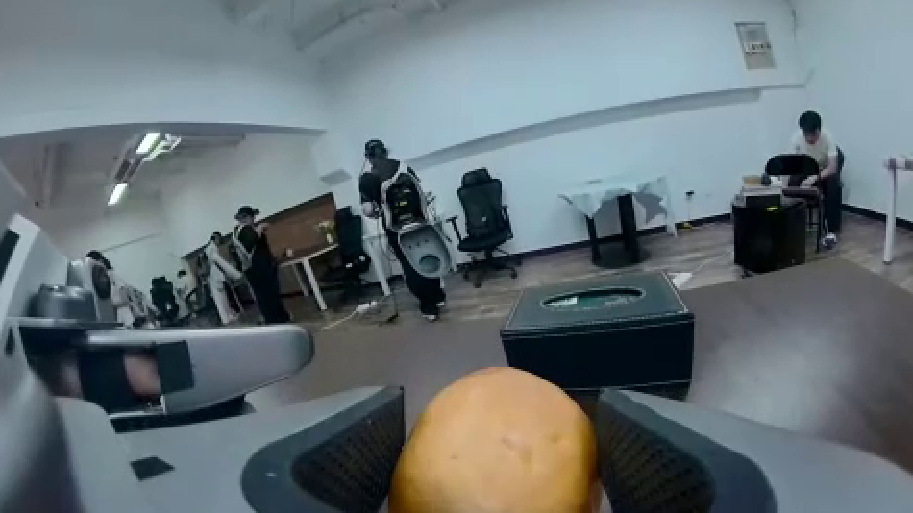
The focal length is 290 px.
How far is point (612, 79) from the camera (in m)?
2.80
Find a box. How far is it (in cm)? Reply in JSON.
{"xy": [594, 329], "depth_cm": 29.5}
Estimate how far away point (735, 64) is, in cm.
243.4
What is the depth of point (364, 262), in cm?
357.3
